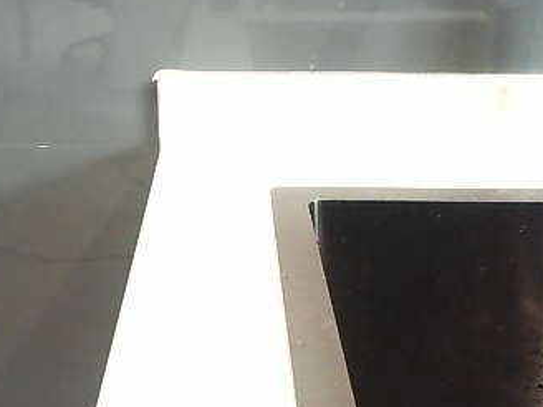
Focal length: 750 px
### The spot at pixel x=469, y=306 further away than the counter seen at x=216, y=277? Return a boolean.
true

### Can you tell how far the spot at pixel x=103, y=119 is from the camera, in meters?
0.638 meters

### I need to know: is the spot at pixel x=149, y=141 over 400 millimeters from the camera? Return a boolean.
true

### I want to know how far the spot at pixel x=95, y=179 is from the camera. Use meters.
0.658 meters

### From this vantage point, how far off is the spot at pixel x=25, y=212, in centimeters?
66.4 centimeters

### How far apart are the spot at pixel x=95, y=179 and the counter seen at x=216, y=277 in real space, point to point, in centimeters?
28.6 centimeters

